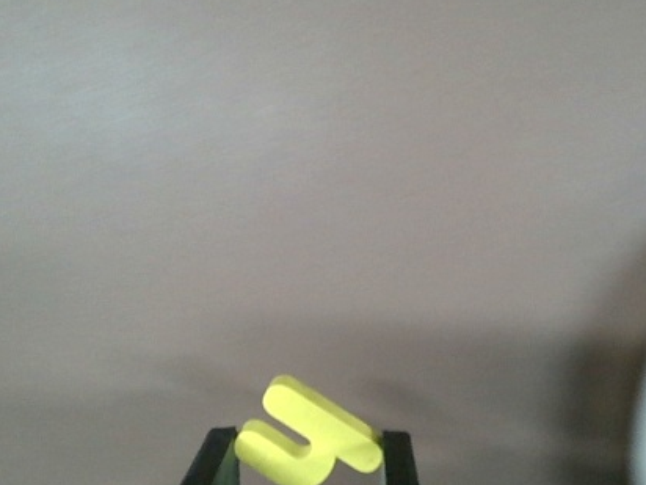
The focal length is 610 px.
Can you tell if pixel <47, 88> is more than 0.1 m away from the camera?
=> Yes.
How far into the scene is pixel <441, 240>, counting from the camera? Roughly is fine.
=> 0.22 m.
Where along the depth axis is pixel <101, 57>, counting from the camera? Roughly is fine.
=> 0.22 m.
